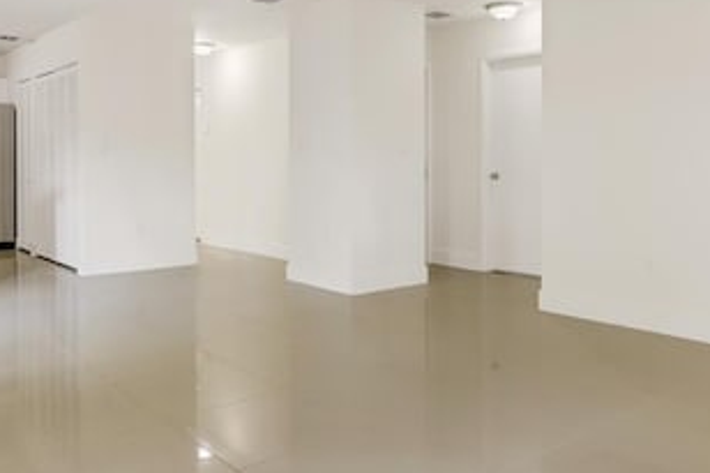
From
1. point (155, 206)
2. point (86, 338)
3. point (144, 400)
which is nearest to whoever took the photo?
point (144, 400)

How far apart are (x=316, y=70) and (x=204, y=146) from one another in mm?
3618

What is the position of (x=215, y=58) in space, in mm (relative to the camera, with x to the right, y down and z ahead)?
(-1886, -2420, 8857)

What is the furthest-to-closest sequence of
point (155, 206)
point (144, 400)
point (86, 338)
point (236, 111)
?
point (236, 111) → point (155, 206) → point (86, 338) → point (144, 400)

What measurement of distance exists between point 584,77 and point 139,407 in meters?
3.66

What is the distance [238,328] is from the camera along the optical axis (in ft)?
15.4

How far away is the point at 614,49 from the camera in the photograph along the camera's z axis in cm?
460

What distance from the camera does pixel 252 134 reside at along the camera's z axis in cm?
836

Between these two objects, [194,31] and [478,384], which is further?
[194,31]

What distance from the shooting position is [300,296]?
5.75 meters

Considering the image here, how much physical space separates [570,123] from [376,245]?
6.45ft

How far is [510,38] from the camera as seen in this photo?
6.39 meters

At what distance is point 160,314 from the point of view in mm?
5103

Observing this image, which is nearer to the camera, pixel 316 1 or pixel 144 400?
pixel 144 400

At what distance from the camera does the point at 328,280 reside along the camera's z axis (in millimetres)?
6055

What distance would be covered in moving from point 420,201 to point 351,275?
3.24 feet

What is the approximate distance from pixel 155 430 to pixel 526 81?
4964 millimetres

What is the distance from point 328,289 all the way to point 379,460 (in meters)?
3.33

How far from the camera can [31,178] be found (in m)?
8.05

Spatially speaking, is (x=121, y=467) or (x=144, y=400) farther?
(x=144, y=400)

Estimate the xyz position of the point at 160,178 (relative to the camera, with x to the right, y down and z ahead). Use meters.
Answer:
(-2.02, -0.62, 6.95)

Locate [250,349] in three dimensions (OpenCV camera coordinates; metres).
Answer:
(-0.64, 0.67, 4.21)

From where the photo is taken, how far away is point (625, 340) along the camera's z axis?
14.5 feet
